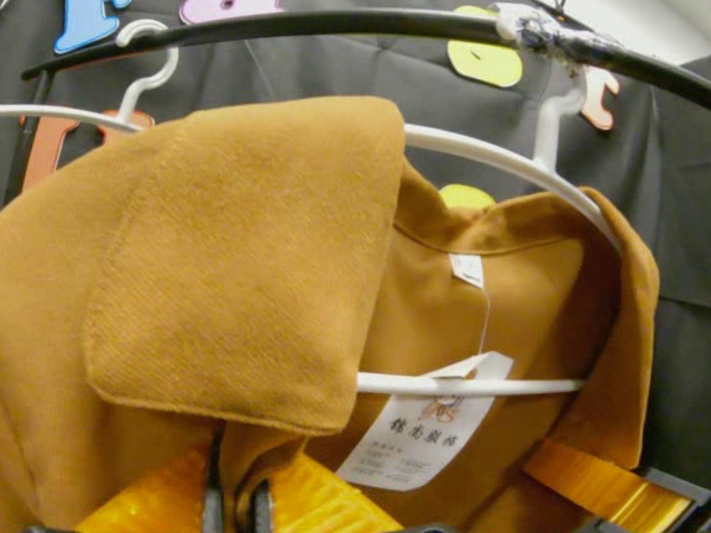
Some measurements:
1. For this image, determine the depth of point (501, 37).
About 121 millimetres
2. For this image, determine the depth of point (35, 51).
About 467 millimetres
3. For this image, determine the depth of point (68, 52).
About 492 millimetres
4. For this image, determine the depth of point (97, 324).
About 61 millimetres
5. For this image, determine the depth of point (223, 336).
About 67 millimetres
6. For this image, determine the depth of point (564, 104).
About 121 millimetres
